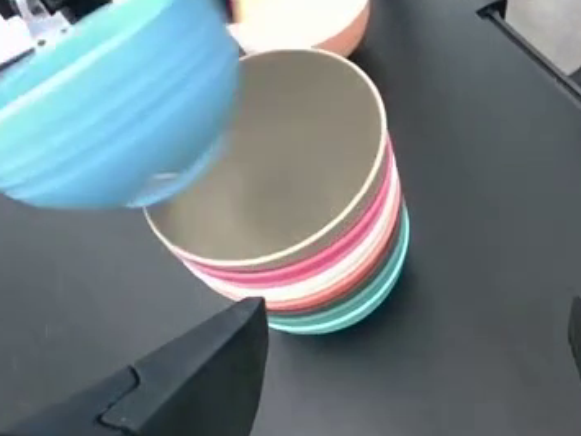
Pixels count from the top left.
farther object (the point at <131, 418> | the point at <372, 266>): the point at <372, 266>
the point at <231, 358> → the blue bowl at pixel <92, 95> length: 16 cm
